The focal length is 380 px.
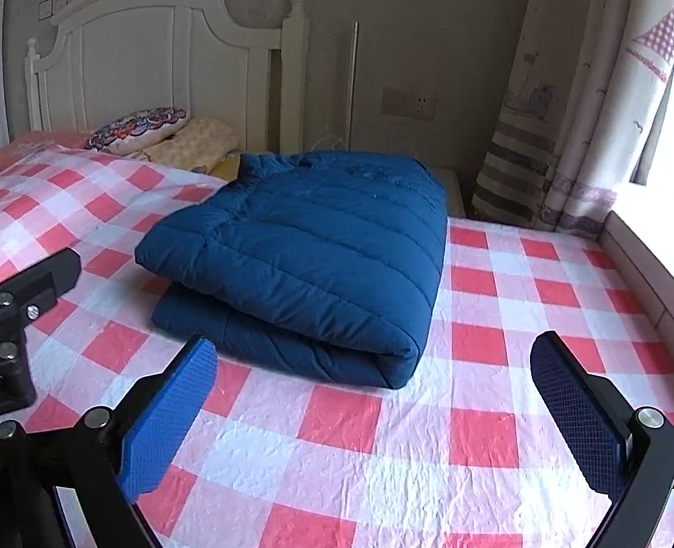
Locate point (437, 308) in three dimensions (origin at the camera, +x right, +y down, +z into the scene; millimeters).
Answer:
(105, 37, 388)

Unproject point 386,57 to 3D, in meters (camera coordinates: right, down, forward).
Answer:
(0.140, -0.659, 1.024)

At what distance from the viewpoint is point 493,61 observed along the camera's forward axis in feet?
3.128

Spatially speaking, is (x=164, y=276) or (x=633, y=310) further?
(x=633, y=310)

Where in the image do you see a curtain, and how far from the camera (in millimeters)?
[605,72], 392 millimeters

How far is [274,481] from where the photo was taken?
22.9cm

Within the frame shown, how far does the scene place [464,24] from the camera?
912mm

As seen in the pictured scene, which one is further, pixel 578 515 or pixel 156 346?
pixel 156 346

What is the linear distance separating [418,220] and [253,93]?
3.298ft

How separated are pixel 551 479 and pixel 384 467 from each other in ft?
0.423

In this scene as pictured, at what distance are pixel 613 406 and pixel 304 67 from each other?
1.225 m

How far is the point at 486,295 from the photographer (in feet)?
1.343

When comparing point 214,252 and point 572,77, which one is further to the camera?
point 572,77

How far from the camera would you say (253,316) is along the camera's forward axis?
0.300 m

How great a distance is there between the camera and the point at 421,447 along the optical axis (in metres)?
0.254

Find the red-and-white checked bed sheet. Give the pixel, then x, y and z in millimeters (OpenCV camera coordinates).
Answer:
(372, 491), at (20, 147, 226)

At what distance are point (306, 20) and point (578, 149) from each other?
0.904 metres

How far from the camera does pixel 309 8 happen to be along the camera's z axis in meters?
0.976

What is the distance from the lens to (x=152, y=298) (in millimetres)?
371
